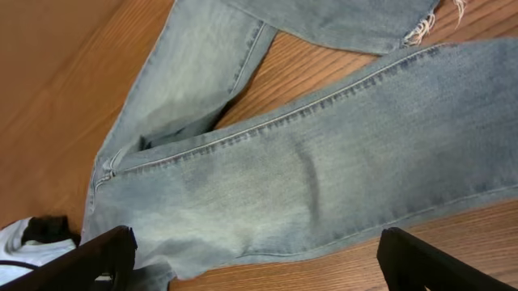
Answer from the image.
> Tell me if the denim seen at (324, 162) is further right than the fingers.
yes
> on the wrist cam picture how far up or down is the frayed hem seen at (421, 29) from where the fingers aim
(Unit: inches) Number only. Positive means down.
-2.7
> distance left right from fingers to the frayed hem seen at (421, 29)? (Unit: inches) Number only. Use signs: + is right.
6.3
> Camera-to-frayed hem seen at (421, 29) range? (Unit: inches) Number only.
10.1
> What's the depth of the denim seen at (324, 162) in this frame? (Unit: inches) Number only.
11.9
